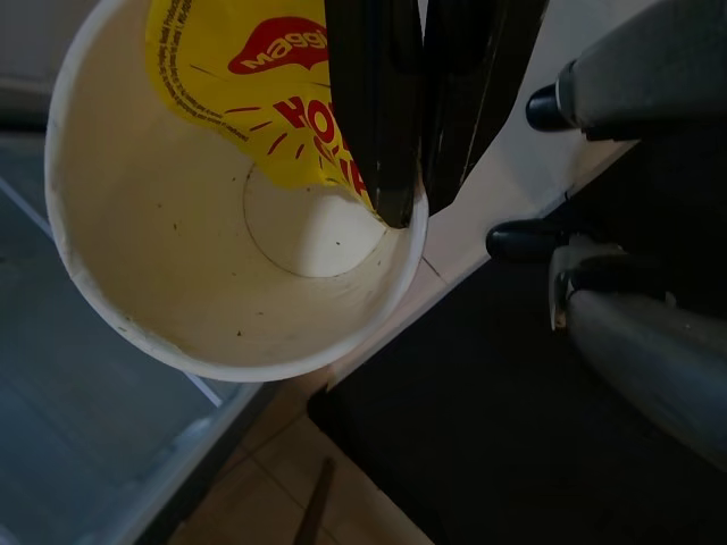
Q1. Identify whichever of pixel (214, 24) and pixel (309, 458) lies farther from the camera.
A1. Looks like pixel (309, 458).

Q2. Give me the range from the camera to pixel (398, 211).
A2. Close to 0.092 m.

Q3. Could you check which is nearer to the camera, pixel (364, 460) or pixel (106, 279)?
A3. Pixel (106, 279) is nearer.

